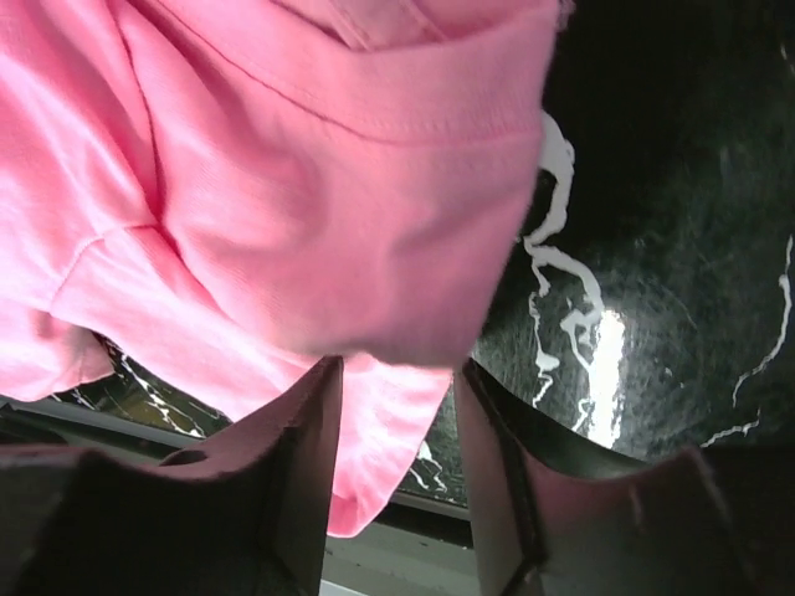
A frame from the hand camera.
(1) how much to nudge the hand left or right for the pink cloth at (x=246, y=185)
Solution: Left: 3.1 centimeters.
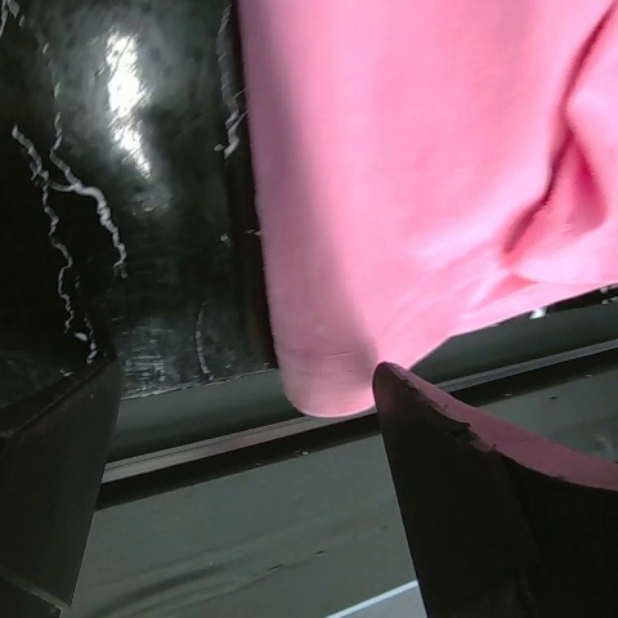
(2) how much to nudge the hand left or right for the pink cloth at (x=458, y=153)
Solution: Right: 6.5 centimeters.
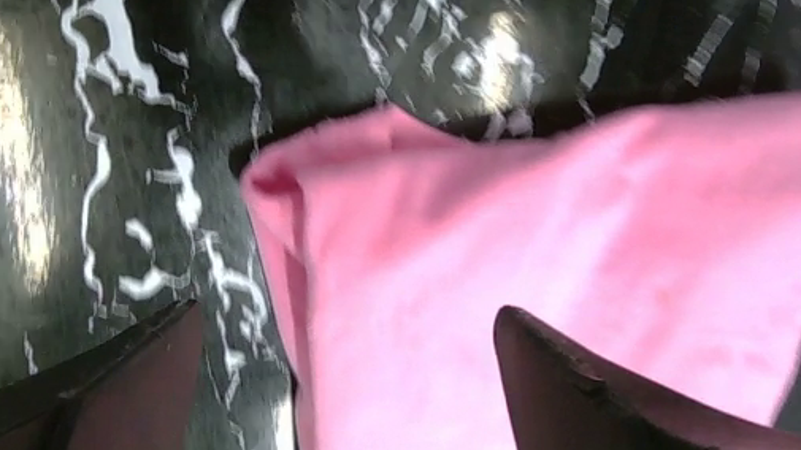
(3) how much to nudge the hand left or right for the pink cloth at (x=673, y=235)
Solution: Right: 13.1 centimeters.
